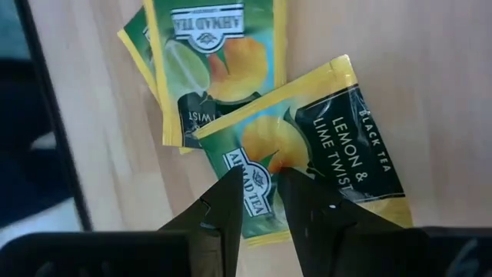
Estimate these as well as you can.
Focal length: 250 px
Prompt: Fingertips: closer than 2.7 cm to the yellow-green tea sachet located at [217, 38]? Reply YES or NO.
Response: NO

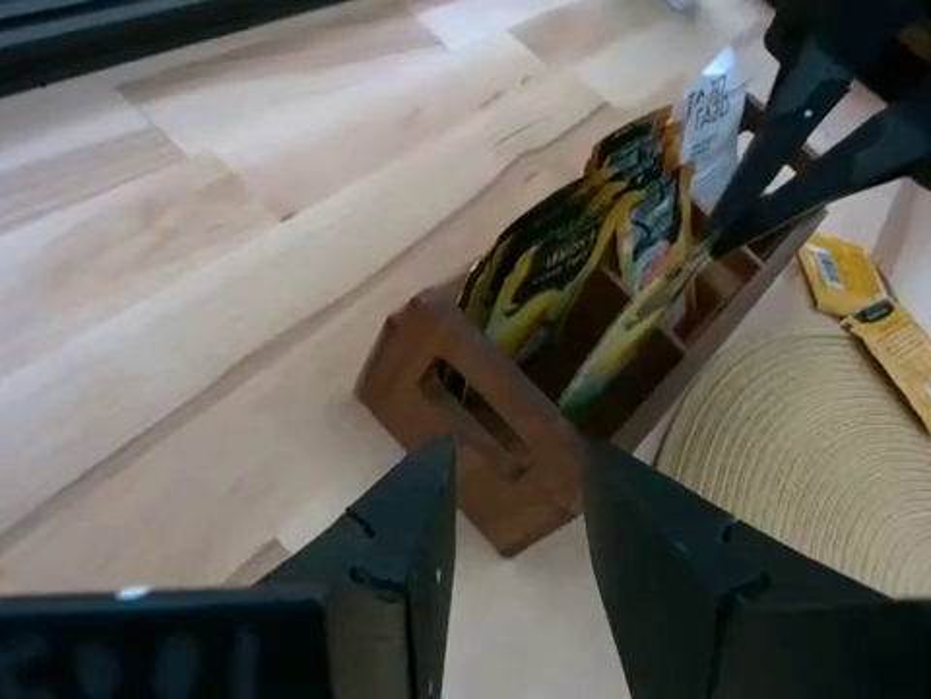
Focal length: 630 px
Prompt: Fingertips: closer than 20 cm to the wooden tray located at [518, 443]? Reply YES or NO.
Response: YES

